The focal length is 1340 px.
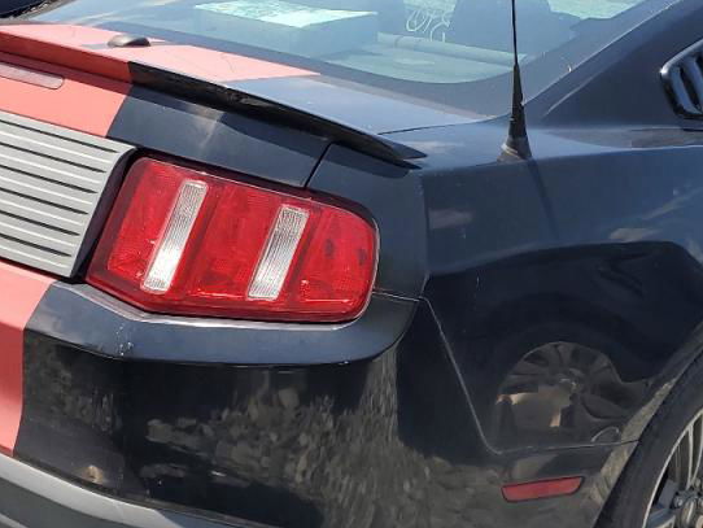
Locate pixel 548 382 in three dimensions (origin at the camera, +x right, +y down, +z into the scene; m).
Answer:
(0.33, 0.20, 2.24)

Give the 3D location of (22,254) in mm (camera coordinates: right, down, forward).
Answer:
(-526, -14, 2185)

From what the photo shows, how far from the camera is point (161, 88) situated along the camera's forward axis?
2166mm

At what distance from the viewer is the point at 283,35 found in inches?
109

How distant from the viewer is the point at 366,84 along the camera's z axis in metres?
2.48

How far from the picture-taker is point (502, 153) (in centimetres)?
224

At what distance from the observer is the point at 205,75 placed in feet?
7.26

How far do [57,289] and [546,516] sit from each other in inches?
36.4

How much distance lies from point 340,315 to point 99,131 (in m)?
0.50

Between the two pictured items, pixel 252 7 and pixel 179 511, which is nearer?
pixel 179 511

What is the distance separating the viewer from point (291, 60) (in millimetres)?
2600

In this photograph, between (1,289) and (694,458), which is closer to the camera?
(1,289)

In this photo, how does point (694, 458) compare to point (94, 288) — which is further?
point (694, 458)

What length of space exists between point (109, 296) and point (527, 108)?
844mm

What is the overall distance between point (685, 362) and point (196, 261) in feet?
3.28

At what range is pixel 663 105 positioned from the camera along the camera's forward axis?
268cm

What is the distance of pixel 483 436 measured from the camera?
2165 millimetres

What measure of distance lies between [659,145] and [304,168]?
0.85 m

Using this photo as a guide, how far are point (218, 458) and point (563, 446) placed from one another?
632 mm

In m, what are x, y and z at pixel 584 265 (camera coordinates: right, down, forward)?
(0.40, 0.00, 2.29)

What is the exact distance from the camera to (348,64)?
262 cm
